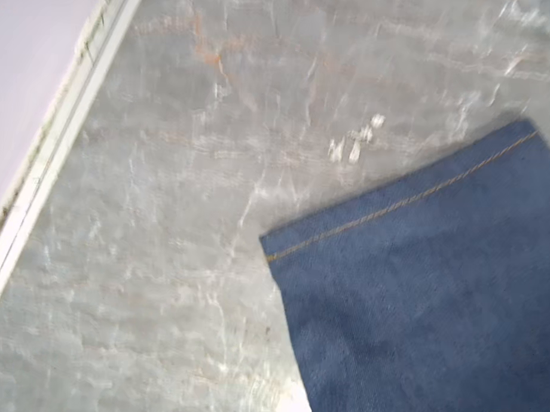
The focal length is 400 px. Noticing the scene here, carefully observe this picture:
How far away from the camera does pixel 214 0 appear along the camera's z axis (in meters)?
0.265

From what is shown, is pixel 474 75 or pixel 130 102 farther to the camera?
pixel 130 102

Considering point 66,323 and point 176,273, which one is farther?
point 66,323

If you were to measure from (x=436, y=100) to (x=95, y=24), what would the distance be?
0.266 m

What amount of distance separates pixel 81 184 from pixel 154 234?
0.056 metres

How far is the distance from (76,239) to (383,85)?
0.204 m

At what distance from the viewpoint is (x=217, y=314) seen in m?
0.250

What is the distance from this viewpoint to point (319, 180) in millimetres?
235

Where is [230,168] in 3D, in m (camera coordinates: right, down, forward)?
(-0.023, -0.021, 0.254)

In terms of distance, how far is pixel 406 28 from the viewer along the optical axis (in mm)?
224

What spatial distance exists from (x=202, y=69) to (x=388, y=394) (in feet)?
0.668

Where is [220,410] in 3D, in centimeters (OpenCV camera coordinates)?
(-2.8, 11.0, 24.5)

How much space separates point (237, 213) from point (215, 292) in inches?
1.76

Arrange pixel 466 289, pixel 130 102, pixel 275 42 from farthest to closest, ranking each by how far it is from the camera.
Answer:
1. pixel 130 102
2. pixel 275 42
3. pixel 466 289

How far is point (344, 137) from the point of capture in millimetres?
232

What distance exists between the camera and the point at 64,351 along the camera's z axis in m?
0.280

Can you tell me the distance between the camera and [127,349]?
267 millimetres

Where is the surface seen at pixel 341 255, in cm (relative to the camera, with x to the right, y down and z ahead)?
(3.9, 2.6, 22.6)

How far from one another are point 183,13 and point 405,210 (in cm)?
17.6

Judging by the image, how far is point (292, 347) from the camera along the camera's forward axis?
233 mm

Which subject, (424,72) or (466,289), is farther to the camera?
(424,72)

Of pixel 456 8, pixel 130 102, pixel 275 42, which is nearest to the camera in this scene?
pixel 456 8

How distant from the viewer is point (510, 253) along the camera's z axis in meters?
0.187
